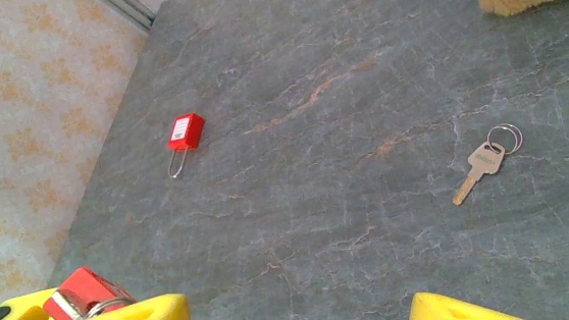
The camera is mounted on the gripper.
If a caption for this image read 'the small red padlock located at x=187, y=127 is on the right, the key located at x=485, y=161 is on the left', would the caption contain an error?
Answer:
yes
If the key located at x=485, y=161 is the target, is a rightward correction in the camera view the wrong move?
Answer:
no
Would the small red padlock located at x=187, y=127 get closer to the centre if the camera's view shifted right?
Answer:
no
